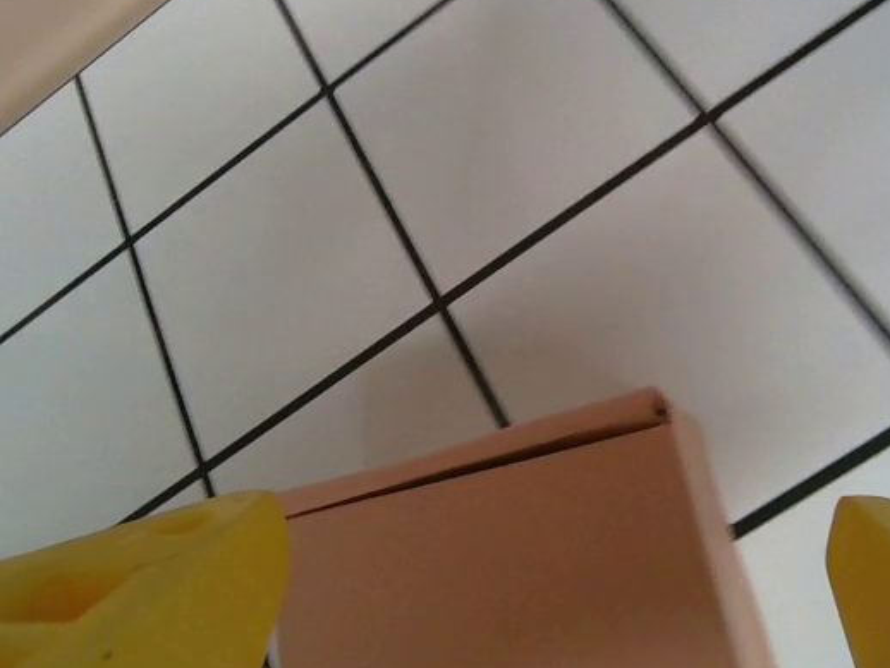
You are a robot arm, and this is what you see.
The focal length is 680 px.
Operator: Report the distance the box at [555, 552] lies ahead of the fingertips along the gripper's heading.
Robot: ~0.032 m
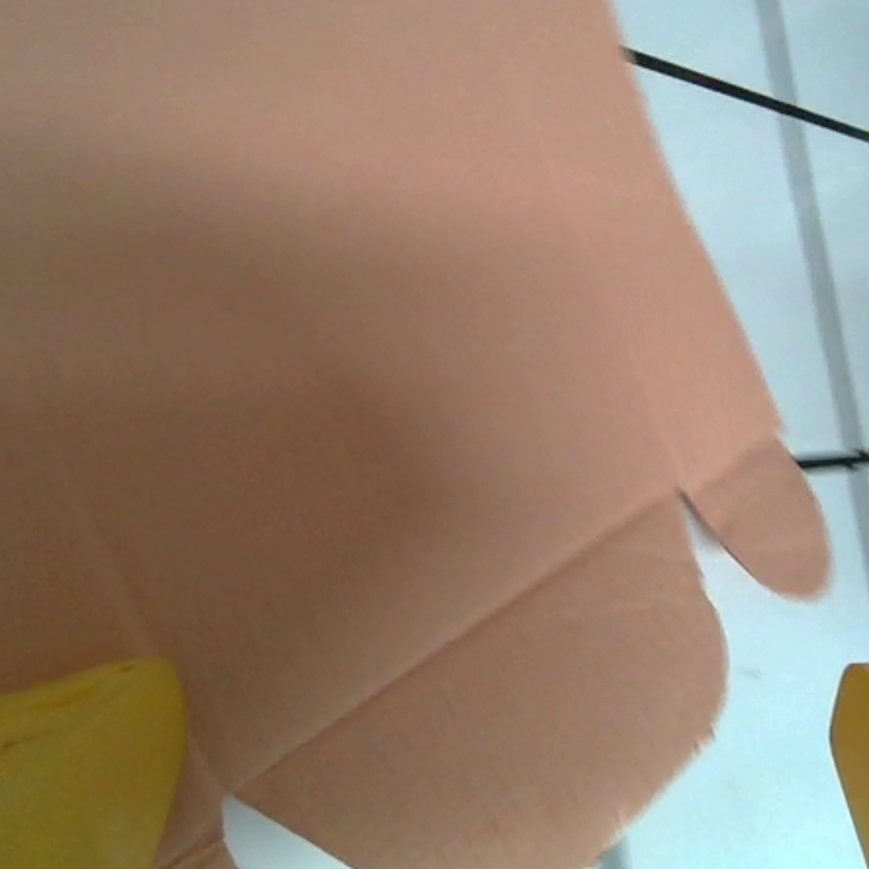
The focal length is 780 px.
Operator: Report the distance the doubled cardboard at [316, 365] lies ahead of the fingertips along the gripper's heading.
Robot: ~0.045 m
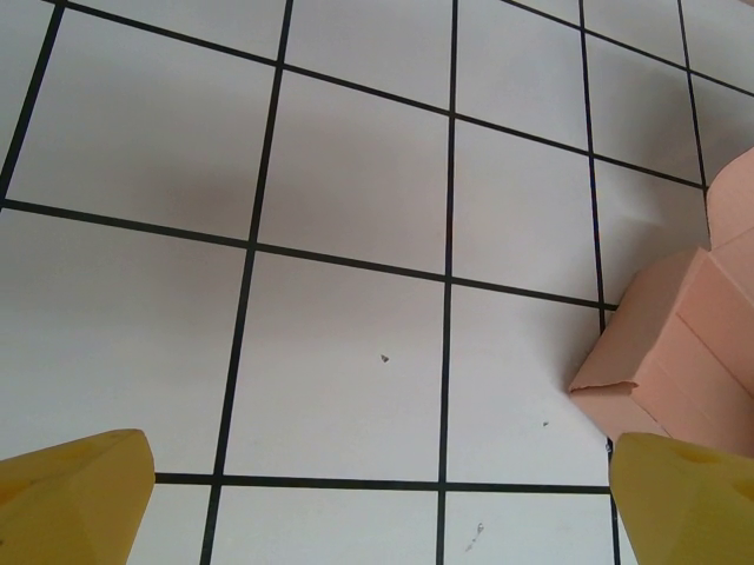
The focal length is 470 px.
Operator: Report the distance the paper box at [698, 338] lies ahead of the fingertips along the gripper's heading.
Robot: ~0.159 m
